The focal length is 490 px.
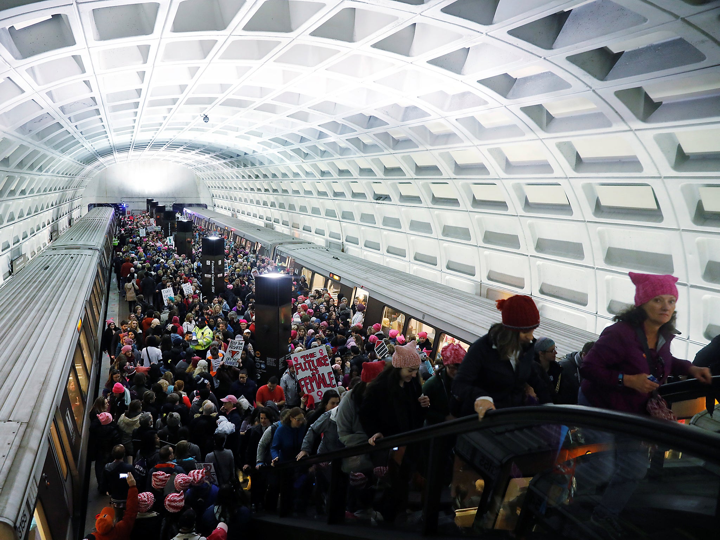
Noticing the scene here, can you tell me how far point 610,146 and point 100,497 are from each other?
429 inches

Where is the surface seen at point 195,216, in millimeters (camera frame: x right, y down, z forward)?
(-17149, -5594, 51375)

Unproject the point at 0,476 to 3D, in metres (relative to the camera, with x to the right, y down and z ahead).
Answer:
(-2.68, 1.54, 3.68)

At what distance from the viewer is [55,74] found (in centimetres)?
1080

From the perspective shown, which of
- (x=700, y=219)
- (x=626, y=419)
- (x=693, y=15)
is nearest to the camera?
(x=626, y=419)

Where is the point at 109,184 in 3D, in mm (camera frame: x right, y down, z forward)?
(-31513, -10741, 62031)

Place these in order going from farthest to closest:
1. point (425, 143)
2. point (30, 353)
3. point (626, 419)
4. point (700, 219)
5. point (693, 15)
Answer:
point (425, 143)
point (700, 219)
point (30, 353)
point (693, 15)
point (626, 419)

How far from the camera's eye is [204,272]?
62.3 feet

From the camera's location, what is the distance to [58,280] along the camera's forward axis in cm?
1303

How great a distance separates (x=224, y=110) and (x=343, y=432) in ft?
54.1

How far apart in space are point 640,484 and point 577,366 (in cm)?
367

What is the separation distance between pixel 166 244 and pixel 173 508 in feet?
85.3

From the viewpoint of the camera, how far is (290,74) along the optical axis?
12750mm

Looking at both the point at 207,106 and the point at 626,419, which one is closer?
the point at 626,419

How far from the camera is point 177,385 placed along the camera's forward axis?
26.9 feet

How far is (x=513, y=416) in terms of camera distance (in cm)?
224

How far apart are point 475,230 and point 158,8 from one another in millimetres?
9761

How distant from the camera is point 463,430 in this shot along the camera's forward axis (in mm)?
2568

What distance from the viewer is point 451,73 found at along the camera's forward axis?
981 cm

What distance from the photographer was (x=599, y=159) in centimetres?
1012

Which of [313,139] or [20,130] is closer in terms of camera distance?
[20,130]

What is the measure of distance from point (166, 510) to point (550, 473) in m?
4.70
